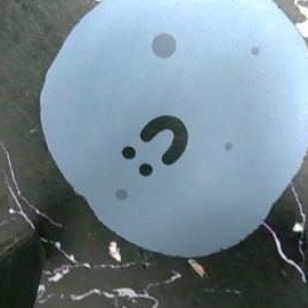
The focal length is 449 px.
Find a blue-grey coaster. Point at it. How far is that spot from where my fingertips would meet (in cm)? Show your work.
Where the fingertips would meet: at (171, 247), depth ~ 14.9 cm
Blue-grey coaster: at (179, 107), depth ~ 13.7 cm
Ahead = object depth - fingertip depth = 13.7 - 14.9 = -1.2 cm
Right of the fingertips ~ 0.3 cm
Down from the fingertips ~ -4.4 cm
Straight-line distance = sqrt(ahead**2 + right**2 + down**2) = sqrt((-1.2)**2 + 0.3**2 + (-4.4)**2) = 4.6 cm
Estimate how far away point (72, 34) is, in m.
0.129
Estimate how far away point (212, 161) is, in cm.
14.2
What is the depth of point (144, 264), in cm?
15.4
